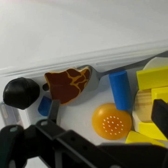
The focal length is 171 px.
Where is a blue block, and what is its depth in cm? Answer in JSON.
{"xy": [121, 91], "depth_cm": 27.5}
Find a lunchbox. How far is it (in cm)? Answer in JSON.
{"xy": [77, 119], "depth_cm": 33.7}
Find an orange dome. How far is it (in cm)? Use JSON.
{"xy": [112, 123], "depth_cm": 28.4}
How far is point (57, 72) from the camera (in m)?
0.293
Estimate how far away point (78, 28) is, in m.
0.290
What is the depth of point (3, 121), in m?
0.301
